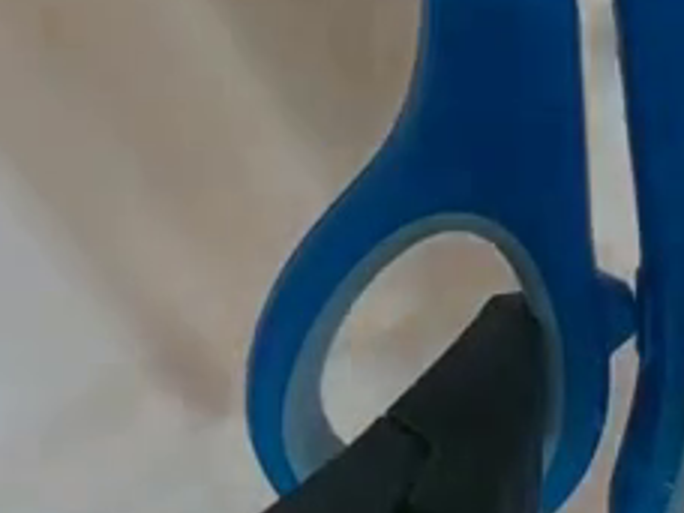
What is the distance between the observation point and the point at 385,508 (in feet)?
0.206

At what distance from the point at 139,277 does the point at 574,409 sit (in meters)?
0.106

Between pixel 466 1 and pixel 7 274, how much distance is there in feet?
0.396

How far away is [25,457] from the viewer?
0.198m

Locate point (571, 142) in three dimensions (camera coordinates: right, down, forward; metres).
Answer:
(0.022, -0.011, 0.090)

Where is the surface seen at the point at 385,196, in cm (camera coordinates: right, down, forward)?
(0.5, -0.6, 9.6)

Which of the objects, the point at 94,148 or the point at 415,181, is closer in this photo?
the point at 415,181

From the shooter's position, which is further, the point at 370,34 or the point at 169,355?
the point at 169,355

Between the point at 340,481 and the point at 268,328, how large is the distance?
3.9cm

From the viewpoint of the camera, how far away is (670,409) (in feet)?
0.312

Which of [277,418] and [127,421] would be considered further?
[127,421]

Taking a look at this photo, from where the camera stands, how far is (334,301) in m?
0.101

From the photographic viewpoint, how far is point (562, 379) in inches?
3.78

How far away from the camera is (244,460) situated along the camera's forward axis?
0.664 ft

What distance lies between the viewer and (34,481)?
0.200 m

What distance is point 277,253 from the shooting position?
0.608 ft

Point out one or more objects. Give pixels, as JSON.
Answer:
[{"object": "blue scissors", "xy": [592, 133]}]

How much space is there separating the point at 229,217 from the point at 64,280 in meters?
0.031
